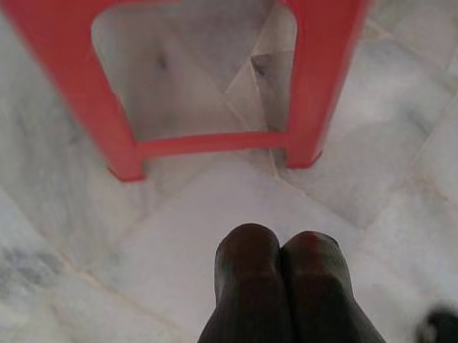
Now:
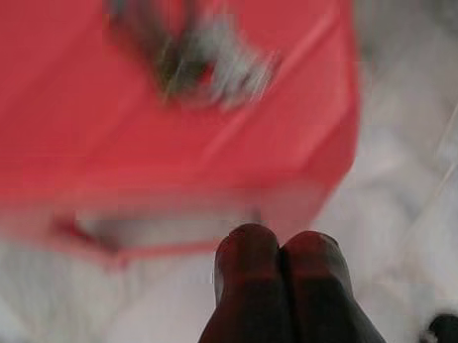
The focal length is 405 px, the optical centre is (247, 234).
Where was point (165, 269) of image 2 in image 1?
[182, 182]
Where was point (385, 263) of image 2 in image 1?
[398, 177]
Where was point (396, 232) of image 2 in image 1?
[409, 148]
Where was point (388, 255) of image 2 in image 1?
[401, 169]
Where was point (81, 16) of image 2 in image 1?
out of view
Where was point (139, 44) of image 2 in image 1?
out of view
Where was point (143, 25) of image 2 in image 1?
out of view
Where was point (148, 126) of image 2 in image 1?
out of view
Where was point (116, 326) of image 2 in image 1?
[133, 238]
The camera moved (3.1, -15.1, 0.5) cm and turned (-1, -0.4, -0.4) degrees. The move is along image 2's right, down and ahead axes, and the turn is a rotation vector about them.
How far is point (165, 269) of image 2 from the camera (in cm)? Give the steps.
Match in image 1: (182, 182)
Lens distortion: small
With the camera's turn undone = (182, 182) rotated by (1, 0.4, 0.4) degrees = (185, 174)
Shift in y = 174 - 269 = -95 px
Pixels from centre = 174 - 234 = -60 px
Depth = (focal length × move down - pixels from centre × move ahead) / shift = (405 × (-15.1) - (-60) × 0.5) / (-95) = (-6115.5 - (-30)) / (-95) = -6085.5 / (-95) = 64.1 cm
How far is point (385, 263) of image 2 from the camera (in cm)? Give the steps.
Match in image 1: (398, 177)
Lens distortion: small
With the camera's turn undone = (398, 177) rotated by (1, 0.4, 0.4) degrees = (402, 171)
Shift in y = 171 - 263 = -92 px
Pixels from centre = 171 - 234 = -63 px
Depth = (focal length × move down - pixels from centre × move ahead) / shift = (405 × (-15.1) - (-63) × 0.5) / (-92) = (-6115.5 - (-31.5)) / (-92) = -6084 / (-92) = 66.1 cm
